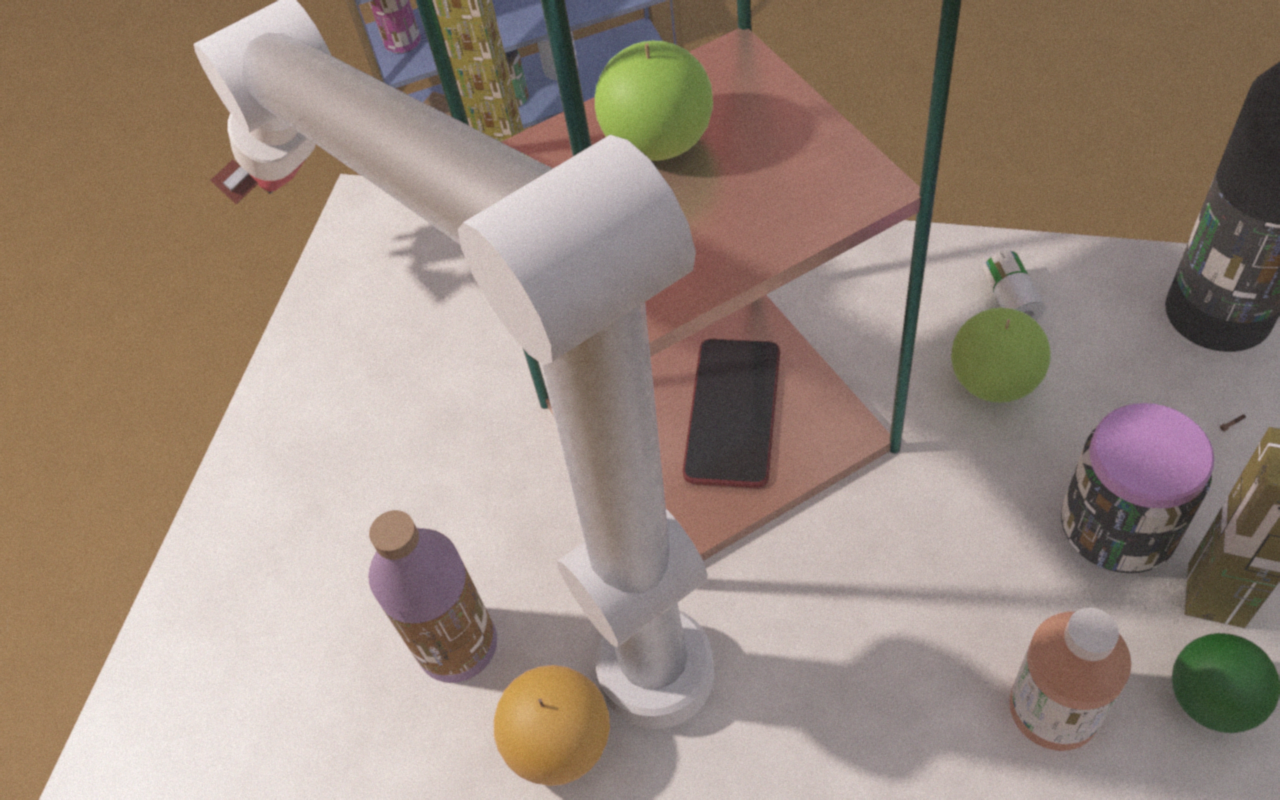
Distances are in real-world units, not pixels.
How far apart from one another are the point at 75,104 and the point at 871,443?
205.1 centimetres

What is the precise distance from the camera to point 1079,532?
0.90 m

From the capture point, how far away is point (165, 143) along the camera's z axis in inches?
91.09

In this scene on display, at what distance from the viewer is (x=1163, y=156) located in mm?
2024

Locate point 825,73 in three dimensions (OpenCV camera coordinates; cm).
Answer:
(34.5, -60.8, 223.0)

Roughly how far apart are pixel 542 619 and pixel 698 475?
0.17m

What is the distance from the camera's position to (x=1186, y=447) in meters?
0.83

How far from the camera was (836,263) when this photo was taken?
1.11 meters

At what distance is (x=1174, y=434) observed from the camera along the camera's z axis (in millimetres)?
842

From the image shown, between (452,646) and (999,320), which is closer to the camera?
(452,646)

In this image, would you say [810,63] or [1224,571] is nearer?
[1224,571]

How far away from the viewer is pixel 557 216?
451mm

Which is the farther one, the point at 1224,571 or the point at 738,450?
the point at 738,450

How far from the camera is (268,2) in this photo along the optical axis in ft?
8.33

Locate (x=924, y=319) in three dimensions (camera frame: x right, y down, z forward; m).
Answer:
(0.252, -0.071, 1.061)

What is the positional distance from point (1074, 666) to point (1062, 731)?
77 millimetres

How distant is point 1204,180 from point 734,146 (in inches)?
58.84
